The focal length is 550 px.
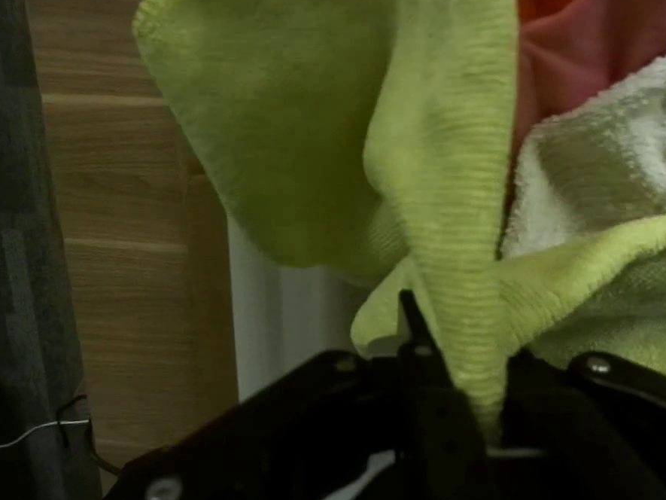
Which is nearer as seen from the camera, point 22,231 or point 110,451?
point 110,451

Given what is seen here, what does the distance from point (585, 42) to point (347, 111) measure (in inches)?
3.08

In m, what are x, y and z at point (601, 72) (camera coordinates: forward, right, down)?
(0.178, 0.087, -0.057)

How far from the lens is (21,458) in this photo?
70.76 inches

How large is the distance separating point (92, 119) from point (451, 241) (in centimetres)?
58.9

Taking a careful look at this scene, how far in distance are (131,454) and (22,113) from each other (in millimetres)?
1110

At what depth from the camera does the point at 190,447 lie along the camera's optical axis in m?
0.094

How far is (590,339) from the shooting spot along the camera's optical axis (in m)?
0.173

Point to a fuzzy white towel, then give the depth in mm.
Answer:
(646, 144), 176 mm

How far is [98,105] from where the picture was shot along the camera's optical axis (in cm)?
61.1

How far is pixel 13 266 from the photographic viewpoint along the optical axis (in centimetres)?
162.0

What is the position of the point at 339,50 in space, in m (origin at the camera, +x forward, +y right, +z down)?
(0.180, 0.002, -0.065)

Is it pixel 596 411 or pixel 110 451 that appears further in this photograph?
pixel 110 451

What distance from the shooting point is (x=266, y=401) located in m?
0.107

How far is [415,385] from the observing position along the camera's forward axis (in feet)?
0.358

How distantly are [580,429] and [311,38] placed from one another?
140 millimetres

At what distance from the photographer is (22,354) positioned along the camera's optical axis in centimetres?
170.4

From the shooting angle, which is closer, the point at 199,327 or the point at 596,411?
the point at 596,411
